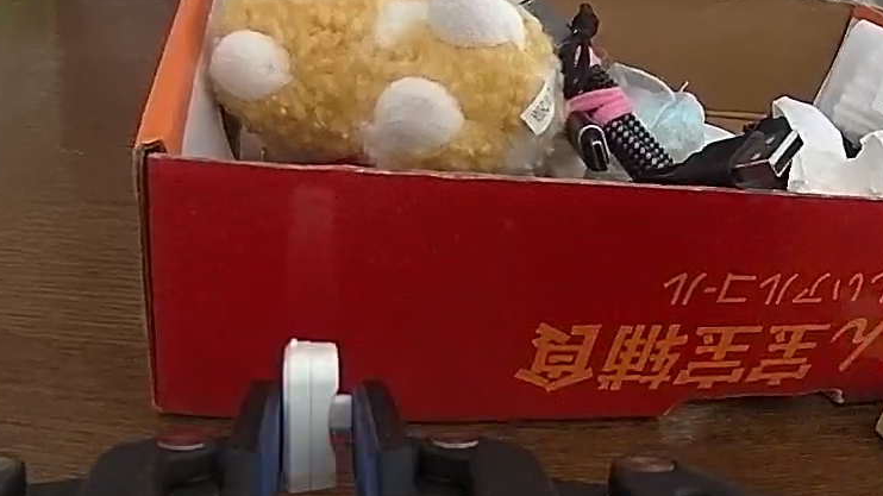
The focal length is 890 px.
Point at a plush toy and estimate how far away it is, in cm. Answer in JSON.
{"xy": [336, 61], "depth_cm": 22.7}
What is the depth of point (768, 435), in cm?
21.1
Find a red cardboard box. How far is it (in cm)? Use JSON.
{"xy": [494, 297], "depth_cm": 19.1}
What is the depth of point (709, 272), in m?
0.19
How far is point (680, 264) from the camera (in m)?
0.19
